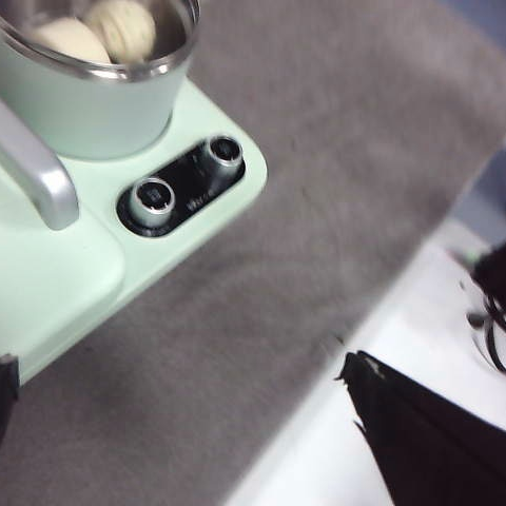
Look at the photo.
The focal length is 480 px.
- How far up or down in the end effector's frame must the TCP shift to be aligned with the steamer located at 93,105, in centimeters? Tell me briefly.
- Shift 5.1 centimeters up.
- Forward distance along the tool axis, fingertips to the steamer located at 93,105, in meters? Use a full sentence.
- Along the gripper's pointing direction, the steamer located at 93,105 lies ahead of the fingertips by 0.237 meters.
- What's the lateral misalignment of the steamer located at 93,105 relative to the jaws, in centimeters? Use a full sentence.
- With respect to the gripper tips, the lateral displacement of the steamer located at 93,105 is 6.3 centimeters to the left.
